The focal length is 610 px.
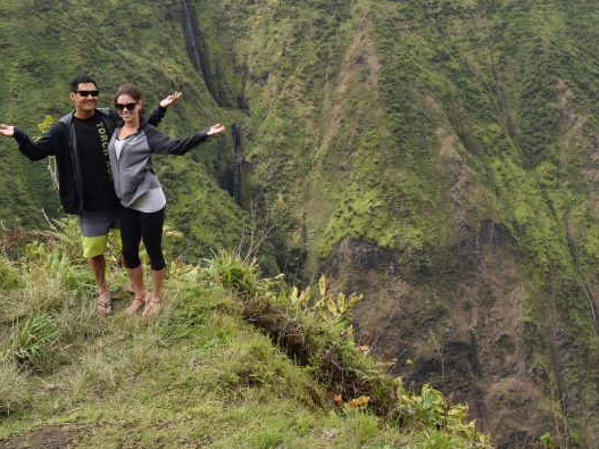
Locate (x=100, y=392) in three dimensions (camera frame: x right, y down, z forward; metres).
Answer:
(-1.81, 1.54, 6.01)

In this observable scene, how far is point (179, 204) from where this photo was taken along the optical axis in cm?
4643

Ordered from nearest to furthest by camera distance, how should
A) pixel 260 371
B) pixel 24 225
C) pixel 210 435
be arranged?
pixel 210 435, pixel 260 371, pixel 24 225

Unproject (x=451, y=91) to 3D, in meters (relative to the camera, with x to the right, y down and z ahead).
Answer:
(14.95, -13.07, 57.77)

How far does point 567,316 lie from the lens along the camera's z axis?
159ft

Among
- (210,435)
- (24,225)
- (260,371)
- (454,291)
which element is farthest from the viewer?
(454,291)

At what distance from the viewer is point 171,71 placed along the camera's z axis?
187 ft

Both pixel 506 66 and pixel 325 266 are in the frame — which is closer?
pixel 325 266

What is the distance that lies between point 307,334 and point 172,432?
2.11 meters

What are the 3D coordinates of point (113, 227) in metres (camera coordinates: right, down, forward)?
(-2.09, 0.02, 7.25)

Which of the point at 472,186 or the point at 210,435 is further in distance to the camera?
the point at 472,186

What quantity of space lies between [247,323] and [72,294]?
2.07 meters

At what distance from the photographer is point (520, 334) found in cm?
4695

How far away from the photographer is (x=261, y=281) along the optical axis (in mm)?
8208

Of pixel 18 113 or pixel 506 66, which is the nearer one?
pixel 18 113

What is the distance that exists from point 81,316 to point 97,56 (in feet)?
167

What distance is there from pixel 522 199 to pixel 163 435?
53.1m

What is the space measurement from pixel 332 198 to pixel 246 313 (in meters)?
45.3

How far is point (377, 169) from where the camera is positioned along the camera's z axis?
50.9m

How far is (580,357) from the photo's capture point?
155 feet

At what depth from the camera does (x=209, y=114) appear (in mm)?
57727

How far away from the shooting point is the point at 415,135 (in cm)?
5299

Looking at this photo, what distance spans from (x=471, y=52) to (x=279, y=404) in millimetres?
64015
